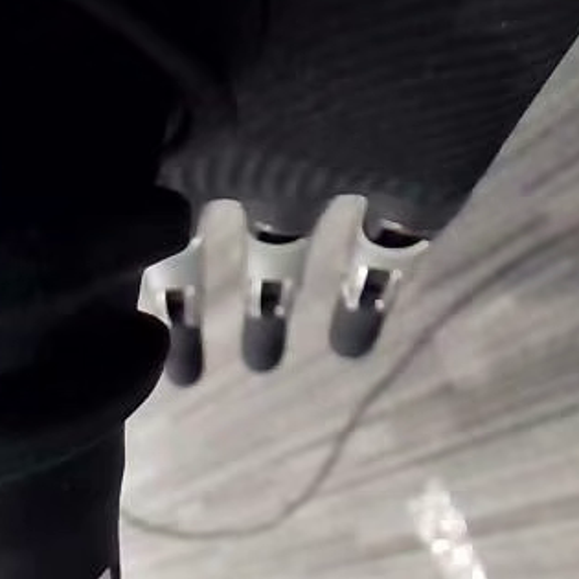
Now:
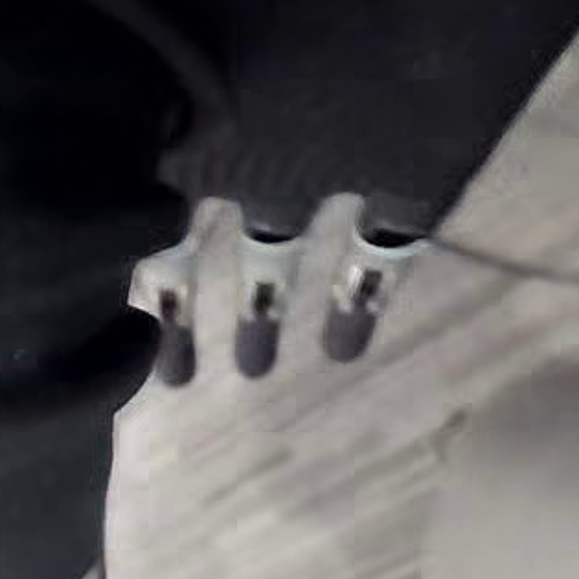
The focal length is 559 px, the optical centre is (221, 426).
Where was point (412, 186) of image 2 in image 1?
on the gripper
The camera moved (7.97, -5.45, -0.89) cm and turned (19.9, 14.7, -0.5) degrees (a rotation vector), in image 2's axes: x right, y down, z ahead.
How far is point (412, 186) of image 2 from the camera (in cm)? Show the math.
In image 1: it moves with the camera, so can't triangulate
Depth by eye ≈ 9.8 cm
